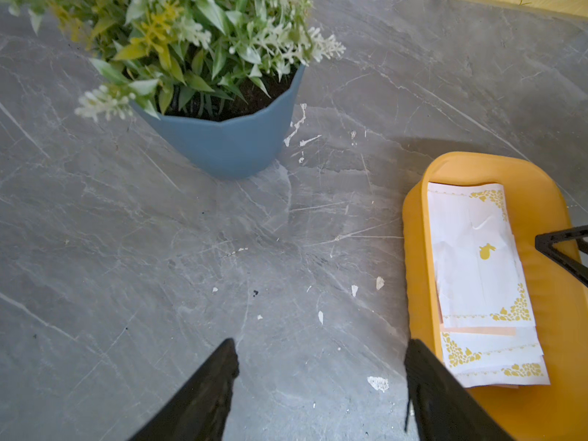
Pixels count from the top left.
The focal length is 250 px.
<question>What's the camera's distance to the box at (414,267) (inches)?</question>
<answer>It's about 8.6 in away.</answer>
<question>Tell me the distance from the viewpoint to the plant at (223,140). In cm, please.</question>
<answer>Maybe 17.0 cm.</answer>
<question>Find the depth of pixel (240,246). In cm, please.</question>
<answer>Around 25.5 cm.</answer>
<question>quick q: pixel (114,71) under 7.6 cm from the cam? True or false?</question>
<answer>False.</answer>
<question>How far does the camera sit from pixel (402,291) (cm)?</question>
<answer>Roughly 25.4 cm.</answer>
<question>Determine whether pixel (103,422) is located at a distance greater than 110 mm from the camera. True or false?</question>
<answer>True.</answer>
